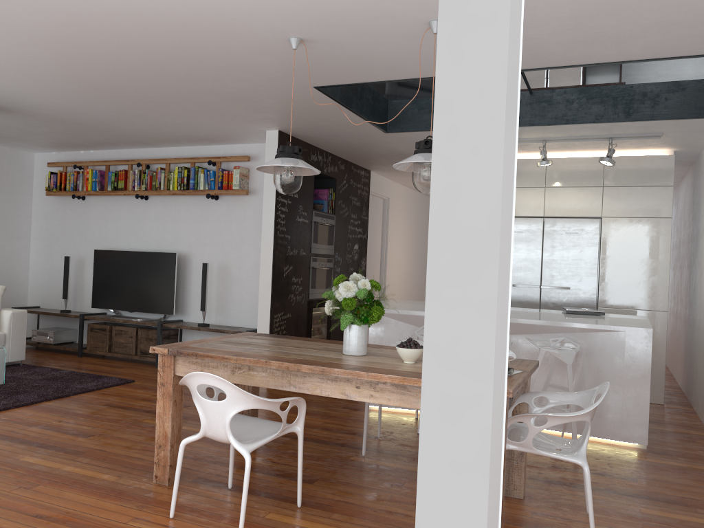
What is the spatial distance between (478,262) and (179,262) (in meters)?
6.69

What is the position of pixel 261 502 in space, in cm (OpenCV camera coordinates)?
(-46, 120, 308)

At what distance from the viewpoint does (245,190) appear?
655 cm

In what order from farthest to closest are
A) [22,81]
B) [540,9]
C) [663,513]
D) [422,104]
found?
[422,104] → [22,81] → [663,513] → [540,9]

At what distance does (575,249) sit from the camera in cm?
629

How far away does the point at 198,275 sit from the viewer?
22.8 ft

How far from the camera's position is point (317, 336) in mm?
6893

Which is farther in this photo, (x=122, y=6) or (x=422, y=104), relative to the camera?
(x=422, y=104)

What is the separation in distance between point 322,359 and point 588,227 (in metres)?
4.16

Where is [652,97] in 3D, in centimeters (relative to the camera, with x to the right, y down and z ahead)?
(243, -134, 492)

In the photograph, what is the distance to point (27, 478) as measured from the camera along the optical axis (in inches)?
128

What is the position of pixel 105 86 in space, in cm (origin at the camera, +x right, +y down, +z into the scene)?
(-190, -136, 470)

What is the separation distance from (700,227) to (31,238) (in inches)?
310

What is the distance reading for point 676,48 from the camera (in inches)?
134

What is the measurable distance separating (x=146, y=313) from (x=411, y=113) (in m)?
3.91

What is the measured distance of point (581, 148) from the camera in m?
6.15

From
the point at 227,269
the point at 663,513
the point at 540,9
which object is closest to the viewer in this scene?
the point at 540,9

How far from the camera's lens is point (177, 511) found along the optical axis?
2.92 metres

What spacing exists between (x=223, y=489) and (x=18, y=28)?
2.87 m

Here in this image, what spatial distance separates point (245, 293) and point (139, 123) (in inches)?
81.1

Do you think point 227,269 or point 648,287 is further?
point 227,269

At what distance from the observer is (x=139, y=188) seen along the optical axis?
7.12 m
